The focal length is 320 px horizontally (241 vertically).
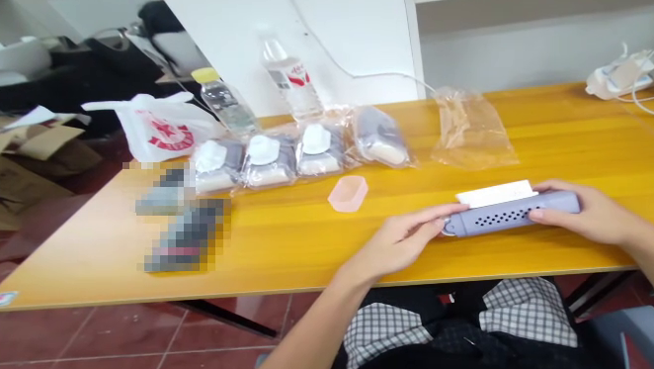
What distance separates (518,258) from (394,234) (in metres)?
0.157

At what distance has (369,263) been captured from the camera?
32.1 centimetres

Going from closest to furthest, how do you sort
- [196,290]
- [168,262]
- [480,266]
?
[480,266] < [196,290] < [168,262]

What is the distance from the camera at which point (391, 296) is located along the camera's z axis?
533 millimetres

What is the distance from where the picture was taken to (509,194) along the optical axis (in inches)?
13.09

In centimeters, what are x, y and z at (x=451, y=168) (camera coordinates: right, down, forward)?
(20.2, -3.8, 49.8)

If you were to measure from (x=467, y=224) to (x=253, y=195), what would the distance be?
0.381 meters

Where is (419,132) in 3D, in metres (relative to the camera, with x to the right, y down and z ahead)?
(0.208, -0.155, 0.714)

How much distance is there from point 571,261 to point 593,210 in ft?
0.270

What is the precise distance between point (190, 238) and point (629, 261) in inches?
23.54

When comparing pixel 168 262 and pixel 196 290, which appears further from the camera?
pixel 168 262

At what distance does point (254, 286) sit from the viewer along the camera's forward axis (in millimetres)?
425

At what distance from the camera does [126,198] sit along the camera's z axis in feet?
2.251

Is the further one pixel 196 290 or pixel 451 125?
pixel 451 125

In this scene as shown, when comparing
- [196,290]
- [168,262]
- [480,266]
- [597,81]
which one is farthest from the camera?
[597,81]

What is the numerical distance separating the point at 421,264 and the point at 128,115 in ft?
2.254

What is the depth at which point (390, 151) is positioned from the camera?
517 mm

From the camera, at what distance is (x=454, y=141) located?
50.9 centimetres

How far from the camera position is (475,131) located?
1.687 ft

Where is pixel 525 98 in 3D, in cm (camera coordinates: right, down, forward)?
(42.1, -25.0, 64.6)

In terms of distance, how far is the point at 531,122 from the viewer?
0.551 metres

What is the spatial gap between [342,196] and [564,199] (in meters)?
0.297

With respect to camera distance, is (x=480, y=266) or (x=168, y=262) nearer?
(x=480, y=266)
